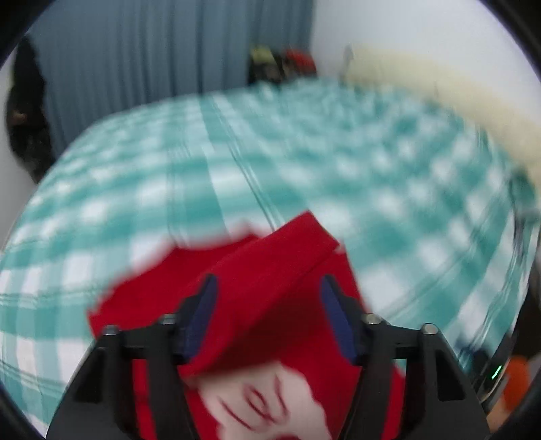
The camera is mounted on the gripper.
depth reading for the spot at pixel column 196, row 306 (mm) ... 86
sensor-to-spot at pixel column 113, row 215 distance (mm) ... 364
distance from camera to the spot at pixel column 399, row 249 (mm) ... 361
the spot at pixel column 324, row 200 range from camera (mm) ... 454
the spot at pixel column 284, row 191 distance to camera (mm) ... 465
